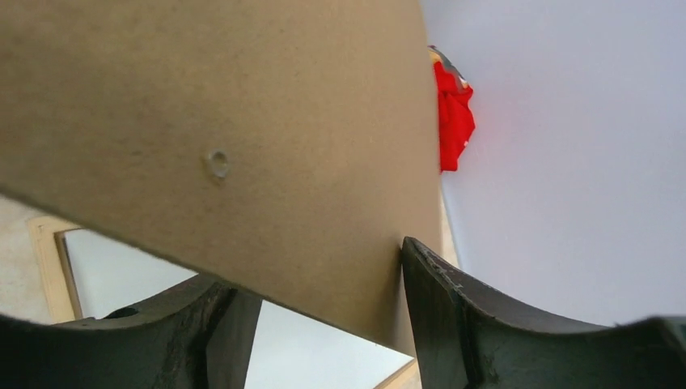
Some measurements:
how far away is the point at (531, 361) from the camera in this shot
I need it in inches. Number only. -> 2.0
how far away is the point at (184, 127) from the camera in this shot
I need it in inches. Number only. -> 2.5
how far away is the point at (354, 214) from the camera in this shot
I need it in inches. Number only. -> 4.7
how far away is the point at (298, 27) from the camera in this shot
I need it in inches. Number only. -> 4.1
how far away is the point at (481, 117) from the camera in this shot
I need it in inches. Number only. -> 25.3
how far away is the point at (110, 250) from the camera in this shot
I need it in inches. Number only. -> 12.6
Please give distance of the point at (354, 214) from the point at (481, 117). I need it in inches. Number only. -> 23.7
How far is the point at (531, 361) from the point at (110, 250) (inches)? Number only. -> 14.2
